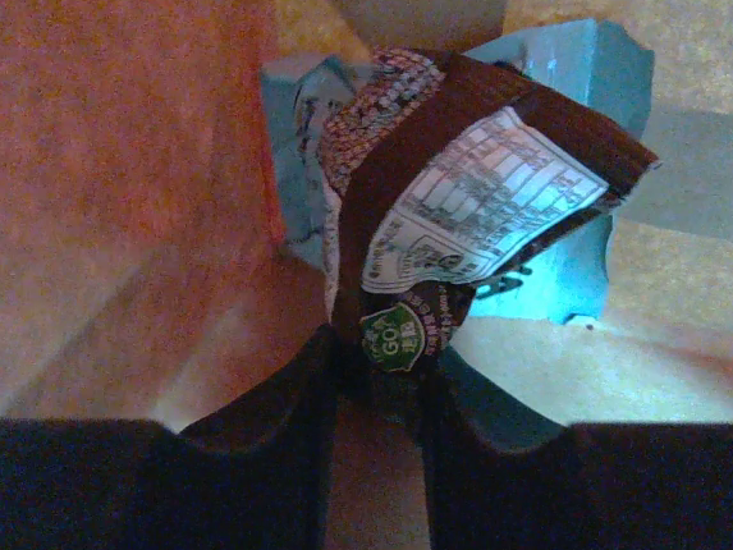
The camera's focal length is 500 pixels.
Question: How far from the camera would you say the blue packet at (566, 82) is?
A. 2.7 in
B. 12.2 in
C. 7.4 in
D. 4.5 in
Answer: D.

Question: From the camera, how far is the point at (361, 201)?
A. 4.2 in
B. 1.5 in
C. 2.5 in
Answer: A.

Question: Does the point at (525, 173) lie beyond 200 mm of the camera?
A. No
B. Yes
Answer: A.

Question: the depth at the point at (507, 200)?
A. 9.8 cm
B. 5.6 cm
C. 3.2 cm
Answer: A.

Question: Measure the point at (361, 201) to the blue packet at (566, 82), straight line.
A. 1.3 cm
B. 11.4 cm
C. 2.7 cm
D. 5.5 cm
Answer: D.

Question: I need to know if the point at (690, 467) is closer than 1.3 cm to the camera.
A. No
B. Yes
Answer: A.

